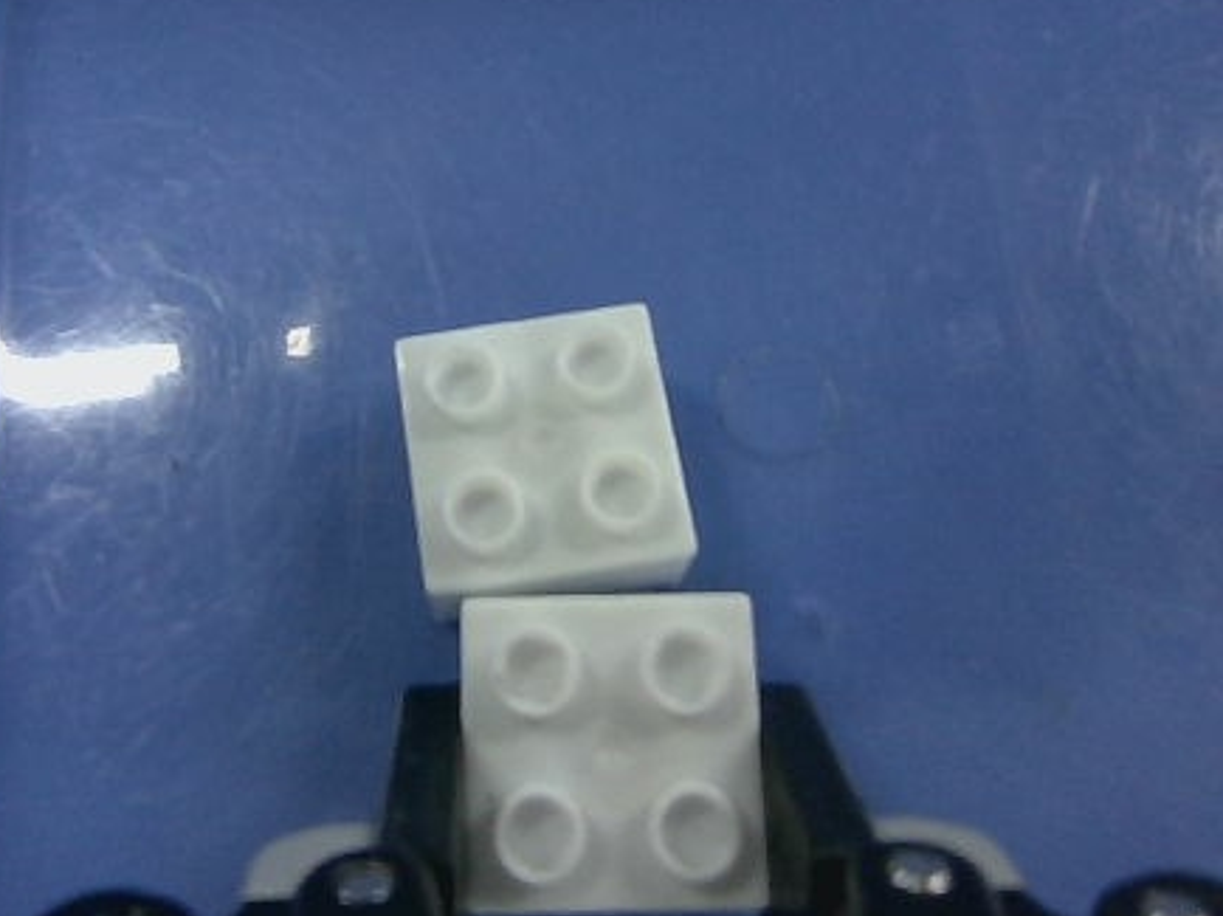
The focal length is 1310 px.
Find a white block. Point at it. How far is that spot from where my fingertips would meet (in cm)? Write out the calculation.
Where the fingertips would meet: at (603, 768), depth ≈ 16.0 cm
White block: at (610, 706), depth ≈ 13.8 cm
Ahead = object depth - fingertip depth = 13.8 - 16.0 = -2.2 cm
Right of the fingertips ≈ -0.1 cm
Down from the fingertips ≈ -1.4 cm
Straight-line distance = √(ahead² + right² + down²) = √((-2.2)² + (-0.1)² + (-1.4)²) = 2.6 cm
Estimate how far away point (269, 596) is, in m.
0.169
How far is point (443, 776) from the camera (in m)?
0.136
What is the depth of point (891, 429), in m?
0.176
